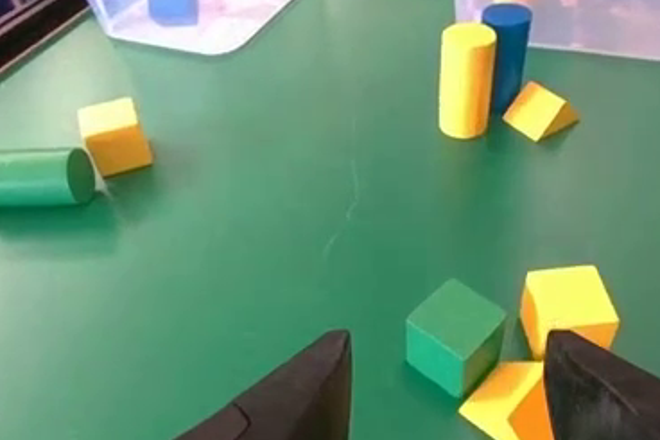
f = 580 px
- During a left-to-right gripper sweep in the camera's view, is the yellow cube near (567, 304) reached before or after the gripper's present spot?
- after
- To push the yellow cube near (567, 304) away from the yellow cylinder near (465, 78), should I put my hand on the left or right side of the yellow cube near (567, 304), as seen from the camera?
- left
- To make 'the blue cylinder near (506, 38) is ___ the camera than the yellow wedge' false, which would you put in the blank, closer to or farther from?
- closer to
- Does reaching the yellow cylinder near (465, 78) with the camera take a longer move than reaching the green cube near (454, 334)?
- yes
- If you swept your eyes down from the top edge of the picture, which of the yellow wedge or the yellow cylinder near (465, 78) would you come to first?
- the yellow cylinder
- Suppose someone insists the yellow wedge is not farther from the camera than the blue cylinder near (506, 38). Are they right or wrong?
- right
